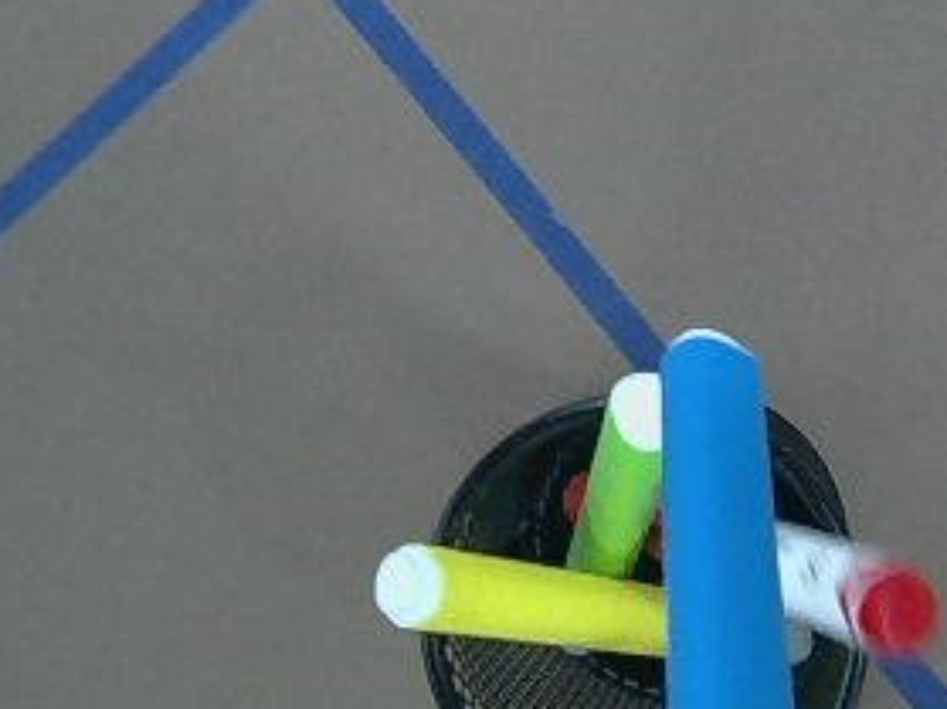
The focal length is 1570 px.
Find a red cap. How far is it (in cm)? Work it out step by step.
Pixel: (901, 612)
Endpoints: (896, 568), (896, 653)
Apparent size = 653 - 568 = 85 px
Physical size: about 1.6 cm
Depth = focal length * physical size / apparent size = 1570 * 1.6 / 85 = 29.6 cm
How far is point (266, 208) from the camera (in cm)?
42.0
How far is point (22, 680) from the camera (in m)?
0.431
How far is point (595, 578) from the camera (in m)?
0.338
